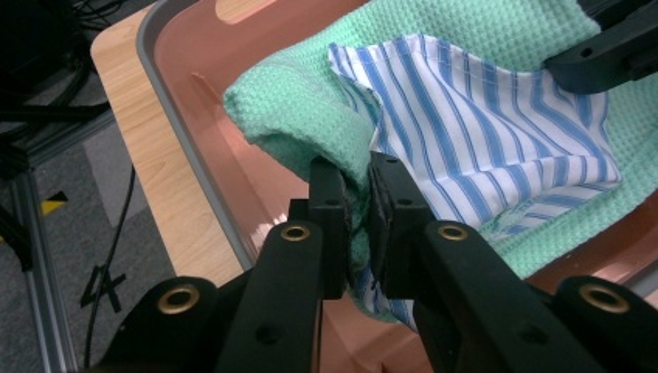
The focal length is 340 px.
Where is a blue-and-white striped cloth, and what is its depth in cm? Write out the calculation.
Location: (497, 139)
Opposite edges: (351, 105), (616, 184)
Size in the image = √((616 - 351)² + (184 - 105)²) = 277 px
Actual size ≈ 10.0 cm
Depth = focal length · actual size / size in the image = 340 · 10.0 / 277 = 12.3 cm
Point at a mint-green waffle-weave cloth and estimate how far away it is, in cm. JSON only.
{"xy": [290, 112], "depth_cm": 9.4}
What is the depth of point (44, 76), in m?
1.207
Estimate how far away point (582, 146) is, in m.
0.120
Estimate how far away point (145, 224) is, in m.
0.961
